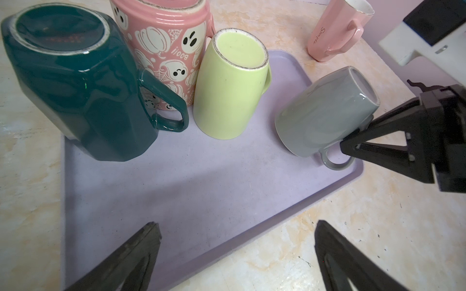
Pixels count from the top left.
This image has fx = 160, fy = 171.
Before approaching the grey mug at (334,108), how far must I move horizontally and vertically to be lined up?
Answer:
Right by 0.107 m; up by 0.036 m
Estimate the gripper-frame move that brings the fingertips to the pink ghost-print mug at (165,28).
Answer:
Left by 0.057 m; up by 0.104 m; forward by 0.096 m
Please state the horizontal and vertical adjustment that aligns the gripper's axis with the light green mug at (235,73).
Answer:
Right by 0.001 m; up by 0.071 m
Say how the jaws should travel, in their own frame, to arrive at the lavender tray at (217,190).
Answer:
Left by 0.021 m; down by 0.049 m; forward by 0.084 m
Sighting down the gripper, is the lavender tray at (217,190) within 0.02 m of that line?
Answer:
Nope
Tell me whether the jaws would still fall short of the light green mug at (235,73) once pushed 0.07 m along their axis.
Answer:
Yep
